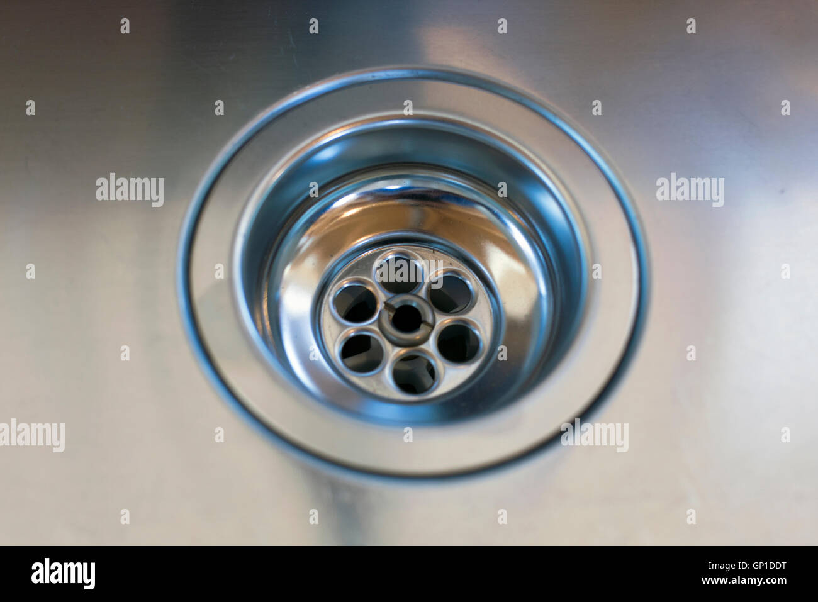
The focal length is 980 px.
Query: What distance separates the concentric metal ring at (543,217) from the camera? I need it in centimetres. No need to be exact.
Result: About 25 cm.
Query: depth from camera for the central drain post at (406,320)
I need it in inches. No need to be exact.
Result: The central drain post at (406,320) sits about 11 in away.
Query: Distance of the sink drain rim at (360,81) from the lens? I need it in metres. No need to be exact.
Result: Depth: 0.25 m.
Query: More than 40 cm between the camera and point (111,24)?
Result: no
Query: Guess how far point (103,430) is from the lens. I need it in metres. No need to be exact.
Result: I'd say 0.22 m.
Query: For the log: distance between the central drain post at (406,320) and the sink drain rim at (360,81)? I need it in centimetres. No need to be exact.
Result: I get 6 cm.
